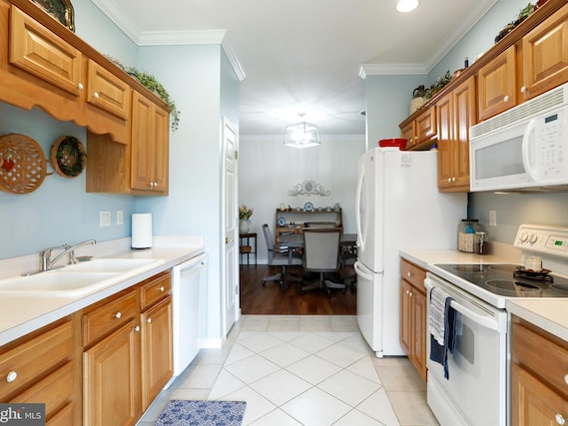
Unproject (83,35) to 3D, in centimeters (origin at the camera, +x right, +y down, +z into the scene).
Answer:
(-136, -120, 207)

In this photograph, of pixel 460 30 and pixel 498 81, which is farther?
pixel 460 30

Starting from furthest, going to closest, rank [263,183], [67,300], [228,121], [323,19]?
[263,183] → [228,121] → [323,19] → [67,300]

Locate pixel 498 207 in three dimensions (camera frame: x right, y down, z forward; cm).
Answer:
(153, -4, 205)

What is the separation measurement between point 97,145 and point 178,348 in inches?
59.4

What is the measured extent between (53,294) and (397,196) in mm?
2169

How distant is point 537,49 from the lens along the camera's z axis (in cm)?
135

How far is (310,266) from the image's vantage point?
4.07 m

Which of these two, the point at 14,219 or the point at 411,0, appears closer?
the point at 14,219

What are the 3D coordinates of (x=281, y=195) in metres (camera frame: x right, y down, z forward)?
(-0.05, -0.40, 6.55)

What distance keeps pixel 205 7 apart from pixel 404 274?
254 cm

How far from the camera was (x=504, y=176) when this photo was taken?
1.49 m

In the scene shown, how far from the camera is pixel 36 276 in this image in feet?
5.06

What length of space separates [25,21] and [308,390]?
2.47 m

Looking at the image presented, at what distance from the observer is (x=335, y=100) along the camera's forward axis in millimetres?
4165

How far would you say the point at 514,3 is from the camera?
1.89m

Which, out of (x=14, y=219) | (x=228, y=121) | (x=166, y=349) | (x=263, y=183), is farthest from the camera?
(x=263, y=183)

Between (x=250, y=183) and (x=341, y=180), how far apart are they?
2.03 m

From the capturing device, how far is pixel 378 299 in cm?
237

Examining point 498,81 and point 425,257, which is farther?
point 425,257

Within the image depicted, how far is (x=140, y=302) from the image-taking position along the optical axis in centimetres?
165

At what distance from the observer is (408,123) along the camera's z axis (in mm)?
2893

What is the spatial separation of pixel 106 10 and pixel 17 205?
1.61 metres
